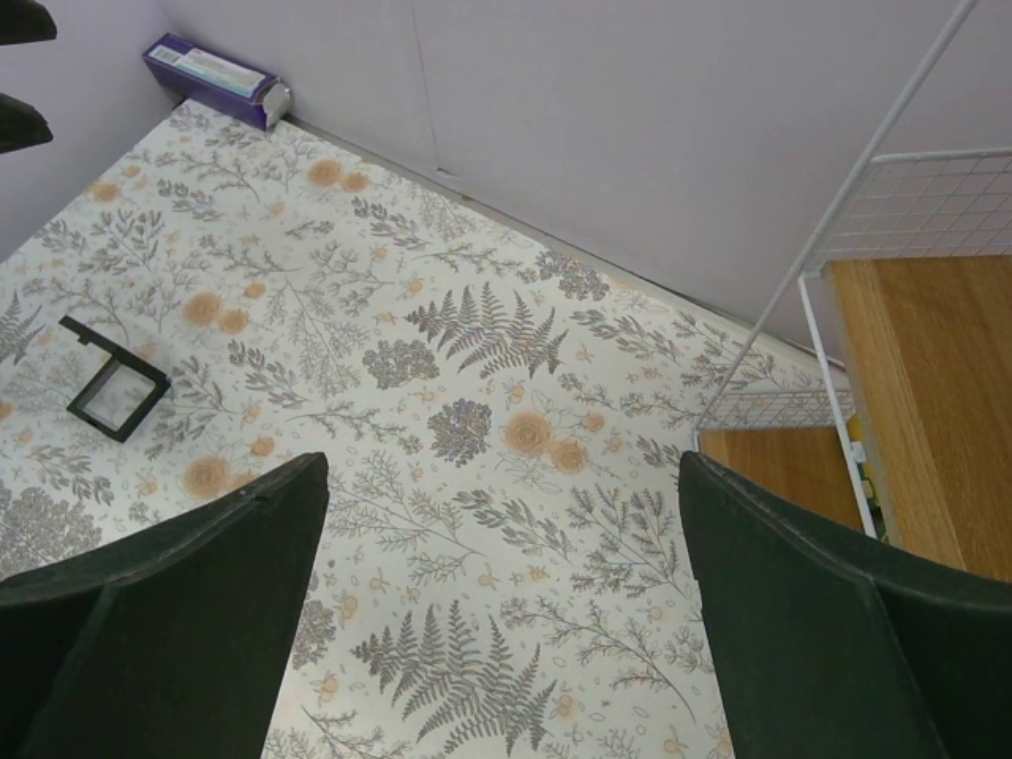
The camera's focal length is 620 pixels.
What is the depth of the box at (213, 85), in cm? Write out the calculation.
Actual span ~ 5.8 cm
Edge pixels: (206, 103), (226, 57)
Span in pixels = sqrt((226 - 206)**2 + (103 - 57)**2) = 50 px
Depth = focal length * actual span / span in pixels = 620 * 5.8 / 50 = 71.9 cm
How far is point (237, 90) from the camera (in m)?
0.68
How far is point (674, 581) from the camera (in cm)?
47.7
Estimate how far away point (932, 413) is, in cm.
31.6
